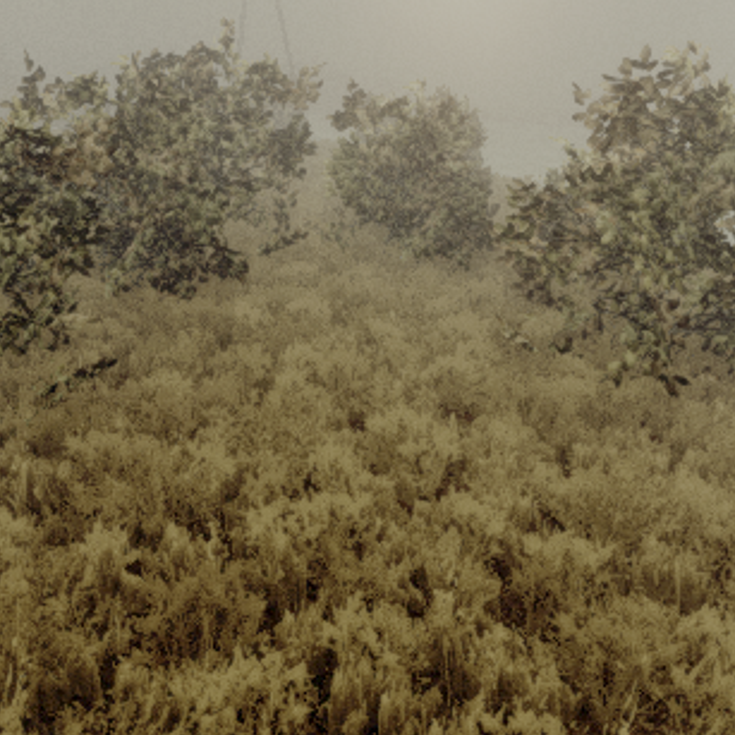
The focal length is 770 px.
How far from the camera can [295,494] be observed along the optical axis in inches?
266

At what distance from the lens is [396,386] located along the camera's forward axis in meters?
8.19

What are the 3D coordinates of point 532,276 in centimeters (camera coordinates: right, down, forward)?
(221, -127, 1028)

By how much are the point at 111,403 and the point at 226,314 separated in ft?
7.69

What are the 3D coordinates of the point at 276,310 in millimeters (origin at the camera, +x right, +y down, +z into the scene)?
(-1238, -829, 10371)

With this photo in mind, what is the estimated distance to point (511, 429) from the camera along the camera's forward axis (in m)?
7.28

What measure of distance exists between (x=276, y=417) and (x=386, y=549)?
1520 mm

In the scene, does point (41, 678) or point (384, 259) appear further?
point (384, 259)

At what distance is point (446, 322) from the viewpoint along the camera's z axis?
31.2 ft

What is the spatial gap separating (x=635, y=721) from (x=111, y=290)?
23.2 ft

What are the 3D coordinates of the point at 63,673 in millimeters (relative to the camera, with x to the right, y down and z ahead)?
(-1715, 1667, 4662)

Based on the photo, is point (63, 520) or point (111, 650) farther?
point (63, 520)

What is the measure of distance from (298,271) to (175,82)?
3624mm

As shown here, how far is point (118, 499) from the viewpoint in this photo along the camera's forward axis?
582 centimetres

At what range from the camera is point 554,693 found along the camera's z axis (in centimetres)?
471

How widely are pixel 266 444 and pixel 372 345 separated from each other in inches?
116

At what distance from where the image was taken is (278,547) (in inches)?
208

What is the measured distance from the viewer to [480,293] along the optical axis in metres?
11.1

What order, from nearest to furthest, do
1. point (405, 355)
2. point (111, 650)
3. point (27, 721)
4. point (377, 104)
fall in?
point (27, 721)
point (111, 650)
point (405, 355)
point (377, 104)

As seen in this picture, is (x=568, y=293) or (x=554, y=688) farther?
(x=568, y=293)

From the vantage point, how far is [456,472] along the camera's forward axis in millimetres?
7170

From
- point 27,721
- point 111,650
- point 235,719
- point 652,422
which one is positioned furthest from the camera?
point 652,422
